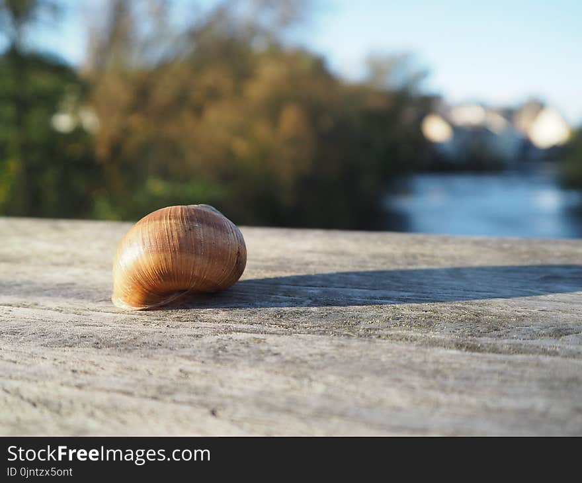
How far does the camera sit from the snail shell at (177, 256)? 0.22 m
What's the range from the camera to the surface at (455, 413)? 0.22 m
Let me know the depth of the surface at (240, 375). 0.22 m
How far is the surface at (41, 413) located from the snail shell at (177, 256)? 0.05 m
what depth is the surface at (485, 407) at 0.22 m
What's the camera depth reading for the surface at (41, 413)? 0.22 m
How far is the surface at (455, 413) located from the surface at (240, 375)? 0.05 m
